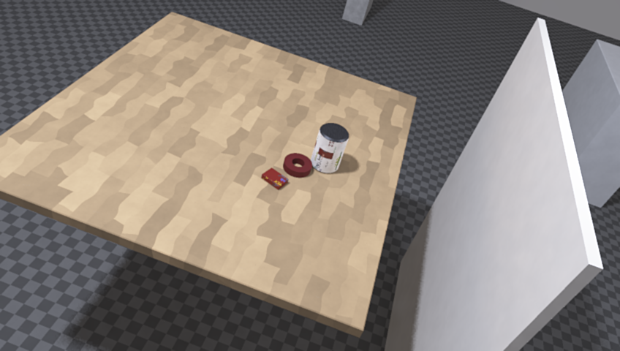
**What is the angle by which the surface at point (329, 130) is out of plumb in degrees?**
90

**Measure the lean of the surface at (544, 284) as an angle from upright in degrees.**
0

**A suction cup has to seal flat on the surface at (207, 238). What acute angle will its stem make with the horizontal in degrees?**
90

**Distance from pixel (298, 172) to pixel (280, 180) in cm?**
5.4

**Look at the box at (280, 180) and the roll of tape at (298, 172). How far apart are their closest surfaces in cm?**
2.5

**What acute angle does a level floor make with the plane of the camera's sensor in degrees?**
49

